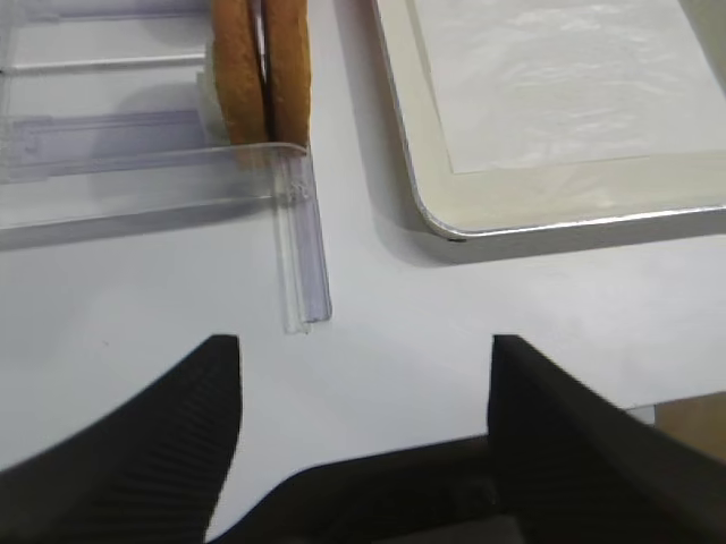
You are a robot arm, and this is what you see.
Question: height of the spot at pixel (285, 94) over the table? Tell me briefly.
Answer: Its height is 8.4 cm.

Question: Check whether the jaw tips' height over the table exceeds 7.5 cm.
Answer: Yes.

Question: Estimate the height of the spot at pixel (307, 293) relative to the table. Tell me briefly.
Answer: Its height is 0.0 cm.

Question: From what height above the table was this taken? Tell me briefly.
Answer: The camera is at 29.0 cm.

